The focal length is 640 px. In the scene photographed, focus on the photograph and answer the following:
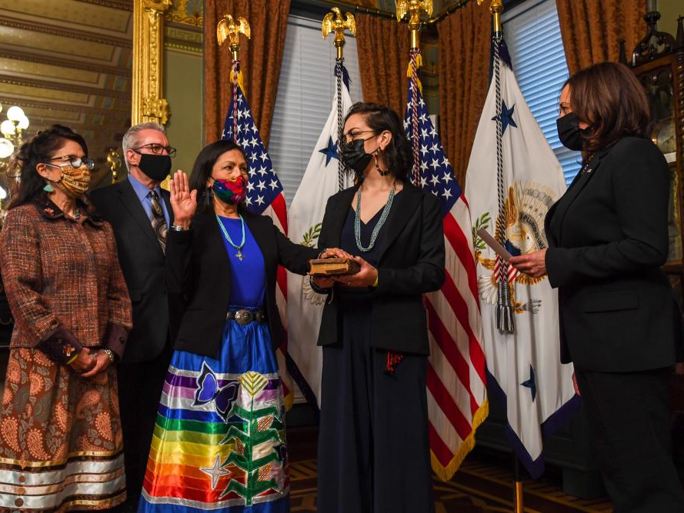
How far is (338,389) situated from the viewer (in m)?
2.28

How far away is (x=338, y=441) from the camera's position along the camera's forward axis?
7.39 feet

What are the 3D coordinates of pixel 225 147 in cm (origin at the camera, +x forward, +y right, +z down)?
(249, -45, -43)

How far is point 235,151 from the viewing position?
2.49 meters

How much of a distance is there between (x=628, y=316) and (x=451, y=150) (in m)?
3.51

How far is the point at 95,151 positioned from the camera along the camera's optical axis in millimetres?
4187

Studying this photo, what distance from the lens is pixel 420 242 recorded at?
235 centimetres

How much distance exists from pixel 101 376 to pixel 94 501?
17.0 inches

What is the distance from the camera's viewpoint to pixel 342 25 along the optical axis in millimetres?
3424

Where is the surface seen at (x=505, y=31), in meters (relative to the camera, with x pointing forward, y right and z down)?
(5.11, 1.29, -1.78)

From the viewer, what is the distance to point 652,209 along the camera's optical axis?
1775 mm

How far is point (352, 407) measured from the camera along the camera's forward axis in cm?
222

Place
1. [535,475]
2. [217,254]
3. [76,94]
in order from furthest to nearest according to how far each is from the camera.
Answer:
1. [76,94]
2. [535,475]
3. [217,254]

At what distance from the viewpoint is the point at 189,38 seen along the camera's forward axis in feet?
15.2

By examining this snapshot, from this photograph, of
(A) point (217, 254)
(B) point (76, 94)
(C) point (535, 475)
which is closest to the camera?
(A) point (217, 254)

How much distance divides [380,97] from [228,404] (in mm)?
3496

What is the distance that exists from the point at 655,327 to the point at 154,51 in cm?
382

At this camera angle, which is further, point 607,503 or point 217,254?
point 607,503

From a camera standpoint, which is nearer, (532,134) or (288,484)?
(288,484)

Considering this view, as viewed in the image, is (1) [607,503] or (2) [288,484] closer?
(2) [288,484]

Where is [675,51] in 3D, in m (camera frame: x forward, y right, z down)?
(3.01, 1.55, -0.95)

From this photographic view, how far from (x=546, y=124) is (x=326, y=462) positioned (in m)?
3.35

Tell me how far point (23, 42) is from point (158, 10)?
3.03 feet
